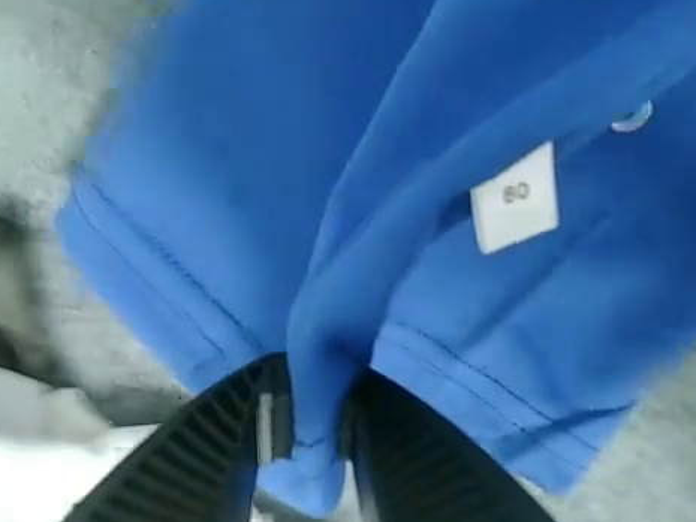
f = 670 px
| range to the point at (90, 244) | 19 centimeters |
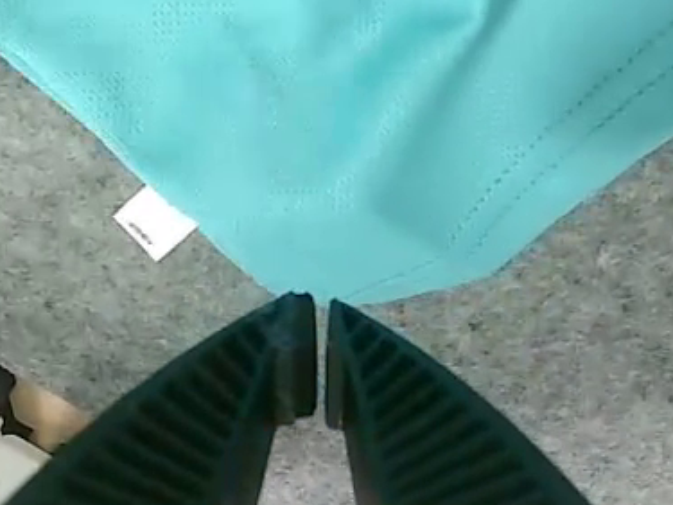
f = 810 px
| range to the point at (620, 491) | 24 centimeters |
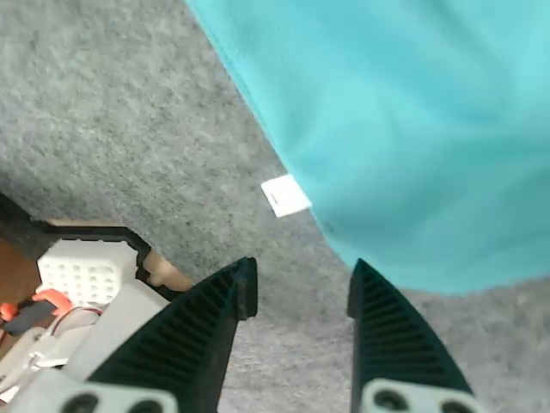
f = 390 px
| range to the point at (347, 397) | 25 centimeters |
